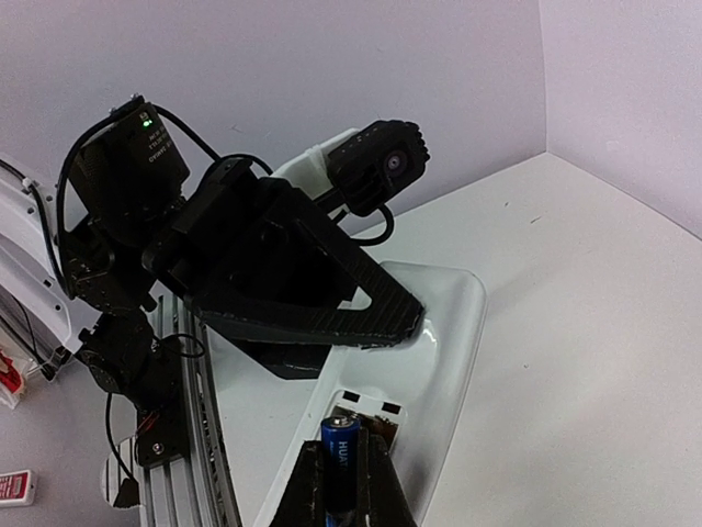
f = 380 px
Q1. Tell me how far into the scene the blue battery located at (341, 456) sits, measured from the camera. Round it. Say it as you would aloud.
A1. nine centimetres

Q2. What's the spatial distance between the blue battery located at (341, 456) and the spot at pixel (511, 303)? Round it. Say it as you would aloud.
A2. thirty-nine centimetres

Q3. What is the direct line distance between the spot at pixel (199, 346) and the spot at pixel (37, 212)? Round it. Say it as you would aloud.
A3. thirty-three centimetres

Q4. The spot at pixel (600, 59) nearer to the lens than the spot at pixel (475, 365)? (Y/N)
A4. N

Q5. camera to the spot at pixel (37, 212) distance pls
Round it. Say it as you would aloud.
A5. twenty-one centimetres

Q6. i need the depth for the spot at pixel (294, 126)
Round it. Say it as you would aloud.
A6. fifty-two centimetres

